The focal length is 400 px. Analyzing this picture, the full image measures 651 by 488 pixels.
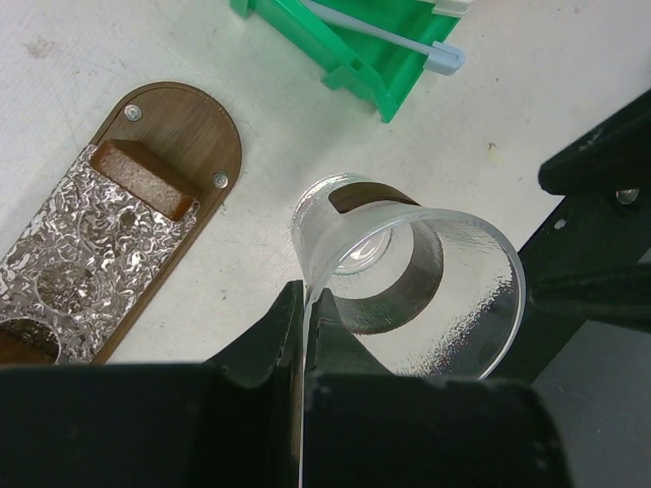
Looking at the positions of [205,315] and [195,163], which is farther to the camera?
[205,315]

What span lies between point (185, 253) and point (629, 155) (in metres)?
0.315

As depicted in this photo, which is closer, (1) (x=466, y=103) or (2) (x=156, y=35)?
(2) (x=156, y=35)

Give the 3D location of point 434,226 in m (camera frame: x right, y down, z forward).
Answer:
(0.048, -0.010, 0.172)

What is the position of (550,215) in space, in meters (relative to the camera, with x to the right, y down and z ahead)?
(0.244, -0.036, 0.425)

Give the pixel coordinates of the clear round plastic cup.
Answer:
(448, 266)

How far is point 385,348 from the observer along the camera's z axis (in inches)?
6.99

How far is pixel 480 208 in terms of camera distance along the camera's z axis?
1.324 feet

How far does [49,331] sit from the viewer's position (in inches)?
9.99

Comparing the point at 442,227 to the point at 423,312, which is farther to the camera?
the point at 423,312

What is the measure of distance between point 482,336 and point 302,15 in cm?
21.9

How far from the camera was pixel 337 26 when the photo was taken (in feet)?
1.076

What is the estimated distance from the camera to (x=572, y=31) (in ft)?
1.250

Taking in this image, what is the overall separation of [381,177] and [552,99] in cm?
19.4

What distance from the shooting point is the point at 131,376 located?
33 millimetres

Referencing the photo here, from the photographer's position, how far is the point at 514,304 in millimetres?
147

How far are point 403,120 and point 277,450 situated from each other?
342mm

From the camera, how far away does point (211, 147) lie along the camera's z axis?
1.005ft
